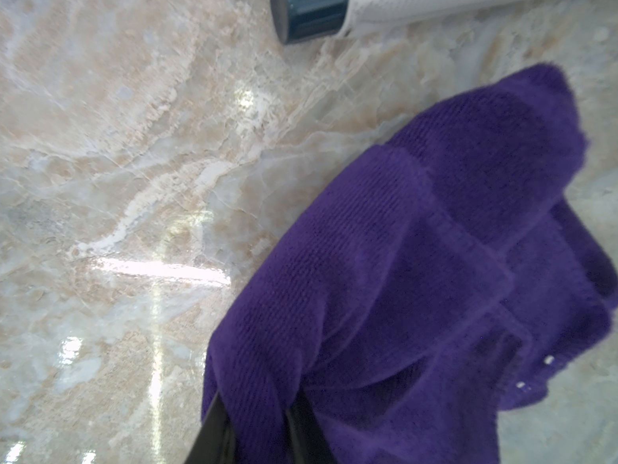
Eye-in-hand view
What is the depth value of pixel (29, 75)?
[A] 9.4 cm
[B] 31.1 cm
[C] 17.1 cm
[A]
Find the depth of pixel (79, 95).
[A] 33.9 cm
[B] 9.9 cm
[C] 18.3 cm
[B]
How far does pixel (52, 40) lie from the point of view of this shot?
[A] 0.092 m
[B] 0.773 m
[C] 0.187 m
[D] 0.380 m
[A]
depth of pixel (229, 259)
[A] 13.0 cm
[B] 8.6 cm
[A]
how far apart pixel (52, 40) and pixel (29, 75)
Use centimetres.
1.7 cm.
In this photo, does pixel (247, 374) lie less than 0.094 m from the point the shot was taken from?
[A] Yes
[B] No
[A]
